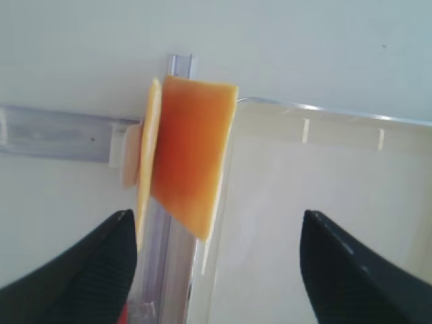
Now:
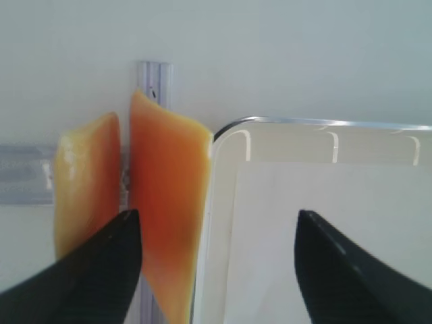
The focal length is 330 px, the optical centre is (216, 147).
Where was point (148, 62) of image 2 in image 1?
[176, 55]
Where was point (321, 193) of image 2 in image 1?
[297, 165]
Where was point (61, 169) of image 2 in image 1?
[154, 96]
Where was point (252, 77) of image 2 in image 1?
[250, 73]
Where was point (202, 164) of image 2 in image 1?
[232, 107]
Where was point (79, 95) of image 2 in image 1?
[123, 76]
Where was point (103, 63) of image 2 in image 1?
[143, 54]
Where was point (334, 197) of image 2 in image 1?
[306, 169]
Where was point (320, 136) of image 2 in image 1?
[297, 120]
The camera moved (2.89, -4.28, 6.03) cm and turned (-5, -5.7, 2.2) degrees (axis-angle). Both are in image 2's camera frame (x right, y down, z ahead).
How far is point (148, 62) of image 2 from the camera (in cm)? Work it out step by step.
Match in image 1: (176, 55)
Lens distortion: small
Corrected for the turn = (176, 55) rotated by (5, 5.7, -2.2) degrees = (204, 25)
Disparity in x = 204 - 148 = 56 px
Pixels from centre = 204 - 216 = -12 px
Depth = (focal length * move right - pixels from centre * move ahead) / disparity = (330 * 2.89 - (-12) * 6.03) / 56 = (953.7 - (-72.36)) / 56 = 1026.06 / 56 = 18.3 cm
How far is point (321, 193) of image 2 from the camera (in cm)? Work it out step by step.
Match in image 1: (297, 165)
Lens distortion: small
Corrected for the turn = (297, 165) rotated by (5, 5.7, -2.2) degrees = (333, 132)
Disparity in y = 132 - 193 = -61 px
Pixels from centre = 132 - 147 = -15 px
Depth = (focal length * move down - pixels from centre * move ahead) / disparity = (330 * (-4.28) - (-15) * 6.03) / (-61) = (-1412.4 - (-90.45)) / (-61) = -1321.95 / (-61) = 21.7 cm
